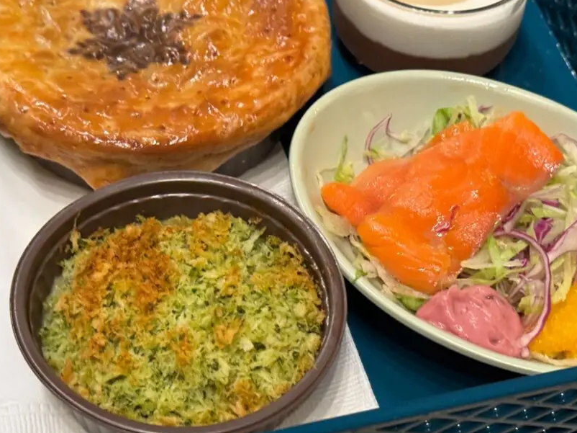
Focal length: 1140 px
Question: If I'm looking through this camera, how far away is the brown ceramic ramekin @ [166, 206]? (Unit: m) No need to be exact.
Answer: Approx. 0.40 m

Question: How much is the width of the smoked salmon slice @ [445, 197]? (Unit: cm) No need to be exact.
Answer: Approx. 4 cm

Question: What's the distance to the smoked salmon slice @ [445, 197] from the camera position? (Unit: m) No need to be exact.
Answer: Approx. 0.42 m

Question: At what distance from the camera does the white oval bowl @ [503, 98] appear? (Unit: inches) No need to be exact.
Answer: Approx. 18 in

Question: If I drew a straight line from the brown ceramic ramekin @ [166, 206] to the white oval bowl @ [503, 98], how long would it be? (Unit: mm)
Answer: Approx. 149 mm

